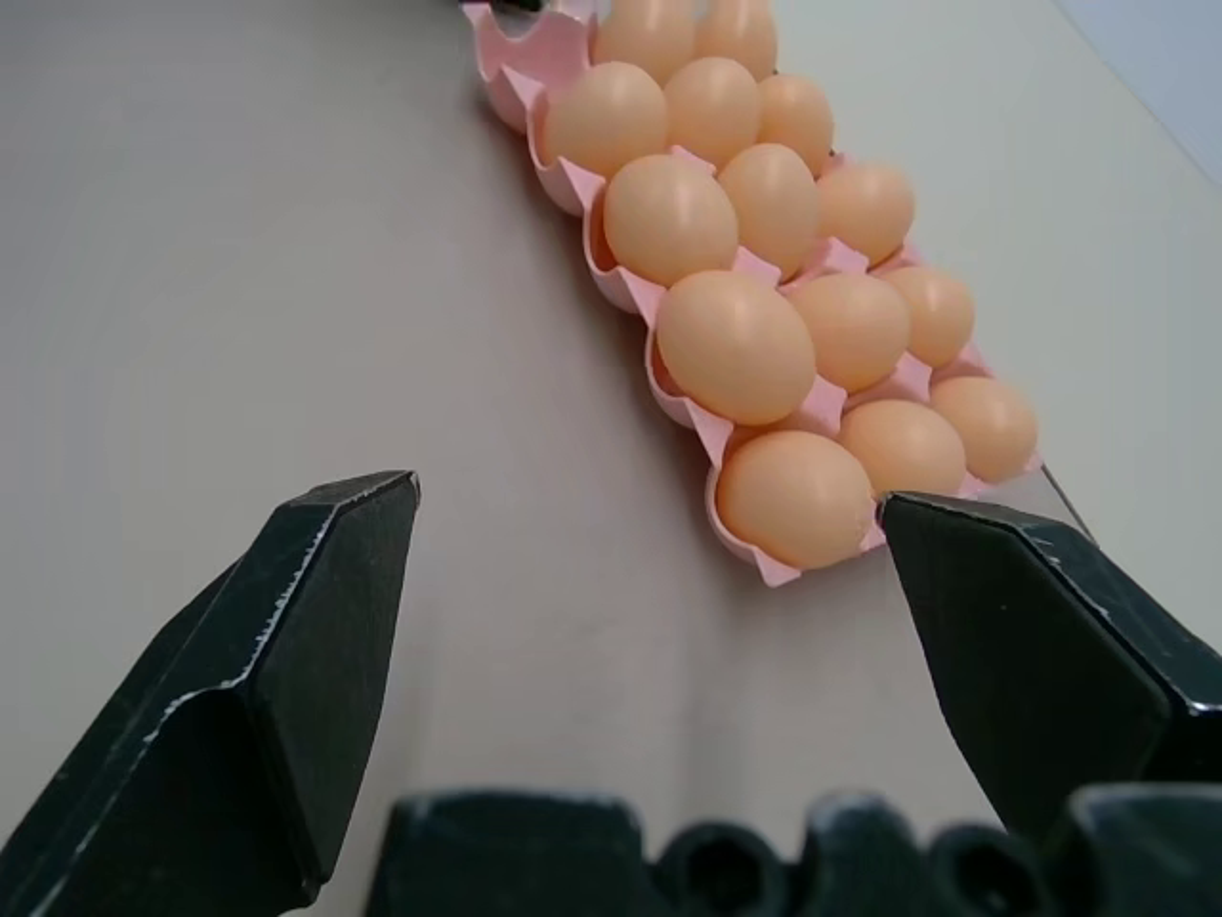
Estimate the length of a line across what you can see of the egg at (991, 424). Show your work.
Physical size ≈ 3.6 cm
Edges: (964, 377), (1019, 473)
Apparent size = √((1019 - 964)² + (473 - 377)²) = 111 px
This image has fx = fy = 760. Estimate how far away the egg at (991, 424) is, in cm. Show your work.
Depth = focal length · physical size / apparent size = 760 · 3.6 / 111 = 24.6 cm
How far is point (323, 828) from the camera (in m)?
0.07
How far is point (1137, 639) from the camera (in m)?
0.06
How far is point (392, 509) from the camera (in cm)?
9.4
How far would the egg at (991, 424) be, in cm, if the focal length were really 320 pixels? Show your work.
Depth = focal length · physical size / apparent size = 320 · 3.6 / 111 = 10.4 cm
